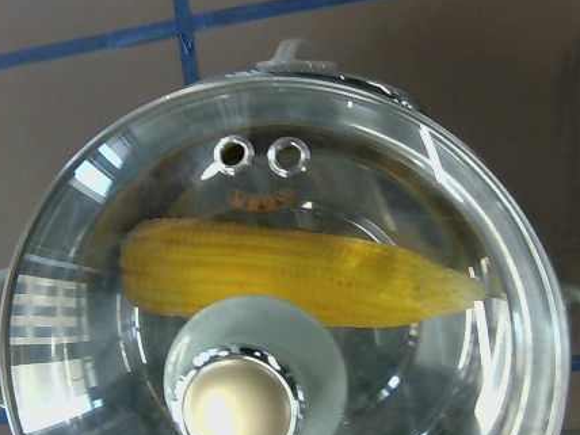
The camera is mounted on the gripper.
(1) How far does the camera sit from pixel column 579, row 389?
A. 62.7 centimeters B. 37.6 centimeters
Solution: B.
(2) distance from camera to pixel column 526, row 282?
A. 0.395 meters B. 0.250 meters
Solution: B.
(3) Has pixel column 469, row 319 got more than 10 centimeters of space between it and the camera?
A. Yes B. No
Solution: A.
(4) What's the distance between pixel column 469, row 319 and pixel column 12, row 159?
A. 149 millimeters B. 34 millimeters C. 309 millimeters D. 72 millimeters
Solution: C.
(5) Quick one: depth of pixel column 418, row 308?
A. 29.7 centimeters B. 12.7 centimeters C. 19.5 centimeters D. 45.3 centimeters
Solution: A.
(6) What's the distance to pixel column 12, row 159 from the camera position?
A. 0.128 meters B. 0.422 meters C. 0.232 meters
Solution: B.
